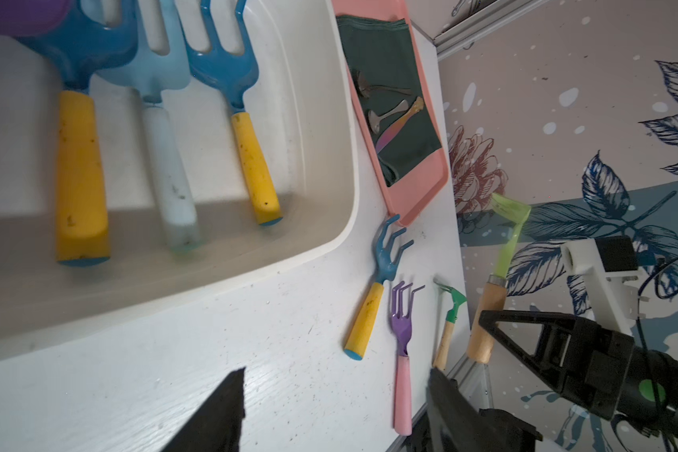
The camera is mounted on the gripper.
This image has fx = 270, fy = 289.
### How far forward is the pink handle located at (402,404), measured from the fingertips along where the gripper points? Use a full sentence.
Only counting the approach direction, the pink handle located at (402,404) is forward of the fingertip plane by 18.7 centimetres.

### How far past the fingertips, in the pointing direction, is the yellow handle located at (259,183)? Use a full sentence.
The gripper's remaining advance to be level with the yellow handle located at (259,183) is 18.2 centimetres.

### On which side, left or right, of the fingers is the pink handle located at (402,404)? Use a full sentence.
To line up with the pink handle located at (402,404), the gripper must shift right.

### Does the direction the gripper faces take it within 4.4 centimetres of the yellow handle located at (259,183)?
No.

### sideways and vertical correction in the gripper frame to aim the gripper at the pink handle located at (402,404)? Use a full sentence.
To center the pink handle located at (402,404) on the tool axis, the gripper moves 10.1 centimetres right and 31.6 centimetres down.

